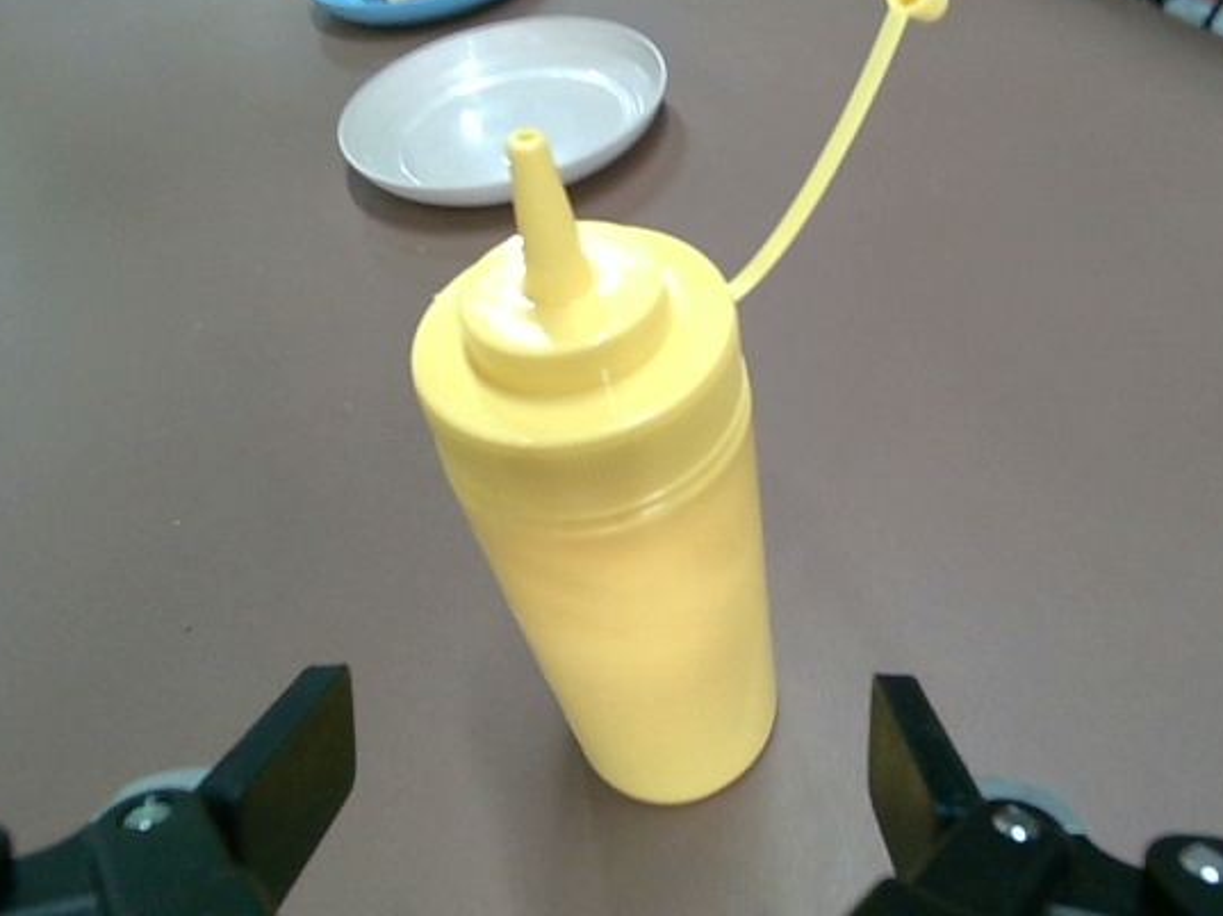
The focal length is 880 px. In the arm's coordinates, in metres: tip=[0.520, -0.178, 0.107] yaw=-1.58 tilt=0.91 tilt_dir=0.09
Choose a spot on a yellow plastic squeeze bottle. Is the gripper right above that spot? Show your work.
Yellow plastic squeeze bottle: at (584, 390)
Going straight down, the gripper lands at: (689, 872)
Gap right in the picture ~ 0.003 m
Gap up in the picture ~ 0.026 m
Picture right, in the arm's axes = (cos(yaw), sin(yaw)) = (cos(-1.58), sin(-1.58)) = (-0.009, -1.000)
Picture up, in the arm's axes = (-sin(yaw), cos(yaw)) = (1.000, -0.009)
Move = gap right * picture right + gap up * picture up = 0.003 * (-0.009, -1.000) + 0.026 * (1.000, -0.009) = (0.026, -0.003) m
Goal = tip + move = (0.520, -0.178) + (0.026, -0.003) = (0.546, -0.181) m
Distance to move = sqrt(0.026**2 + (-0.003)**2) = 0.026 m
Lined up (within 0.02 m)? 0.026 >= 0.02, so no
